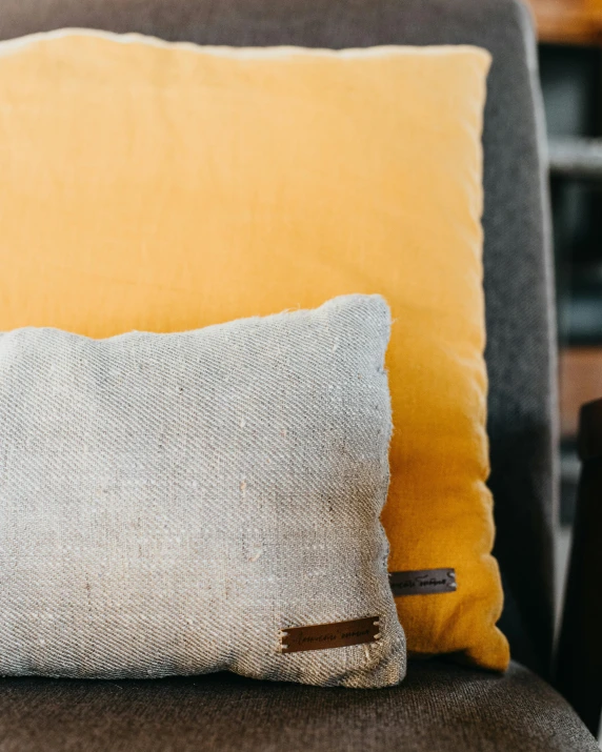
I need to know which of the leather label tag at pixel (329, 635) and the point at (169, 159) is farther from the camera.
The point at (169, 159).
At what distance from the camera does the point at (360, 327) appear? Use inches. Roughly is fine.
27 inches.
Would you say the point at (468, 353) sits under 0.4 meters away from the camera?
No.
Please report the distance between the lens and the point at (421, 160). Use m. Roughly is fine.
0.84 meters.
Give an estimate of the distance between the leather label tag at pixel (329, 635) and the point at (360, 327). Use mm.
207 millimeters.
